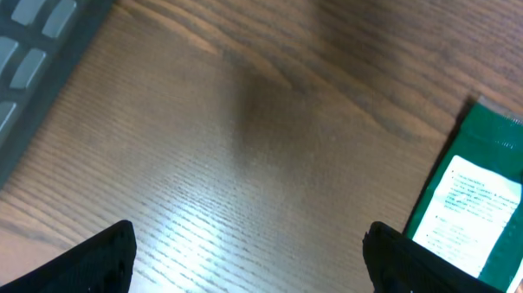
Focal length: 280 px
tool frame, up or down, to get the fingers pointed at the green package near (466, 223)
Go down.
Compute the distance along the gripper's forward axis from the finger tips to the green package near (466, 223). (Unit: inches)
The green package near (466, 223): 3.3 inches.
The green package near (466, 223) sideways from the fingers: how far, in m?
0.158 metres to the right.
